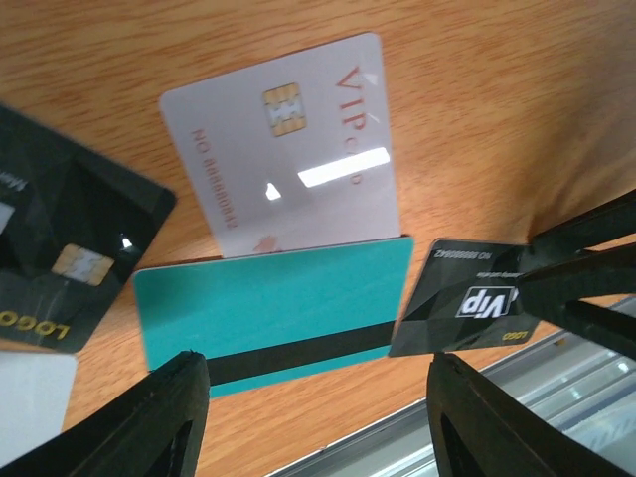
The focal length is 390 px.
1. Suppose a caption reads 'the black VIP card @ x=80, y=218 appears on the right side of the white VIP card @ x=281, y=139'. Is the caption correct?
Options: yes | no
no
2. When pixel columns are numbered from the right, which object has the smaller column index, the white VIP card @ x=281, y=139 or the black VIP card @ x=80, y=218?
Options: the black VIP card | the white VIP card
the white VIP card
